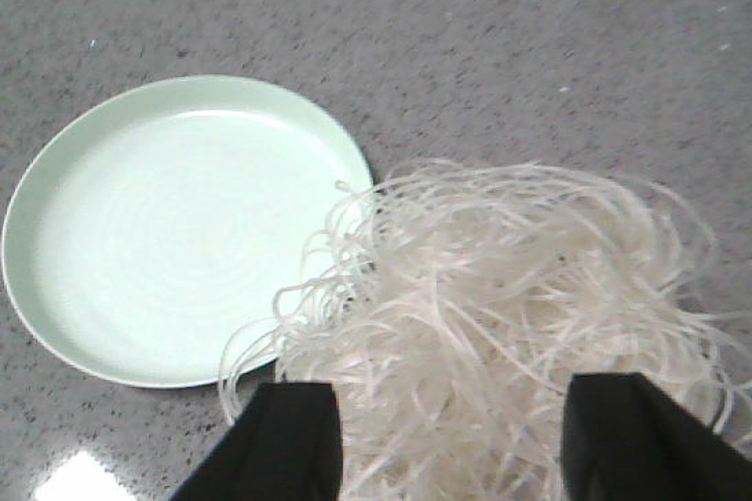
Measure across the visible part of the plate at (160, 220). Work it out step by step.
True span ≈ 18.5 cm
Edge pixels: (47, 346), (298, 95)
Span in pixels = sqrt((298 - 47)^2 + (346 - 95)^2) = 355 px
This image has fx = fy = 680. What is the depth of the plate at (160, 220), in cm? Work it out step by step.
Depth = focal length * true span / span in pixels = 680 * 18.5 / 355 = 35.4 cm
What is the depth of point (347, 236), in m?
0.348
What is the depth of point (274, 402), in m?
0.100
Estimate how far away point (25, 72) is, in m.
0.414
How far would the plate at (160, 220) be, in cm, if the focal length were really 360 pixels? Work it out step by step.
Depth = focal length * true span / span in pixels = 360 * 18.5 / 355 = 18.8 cm
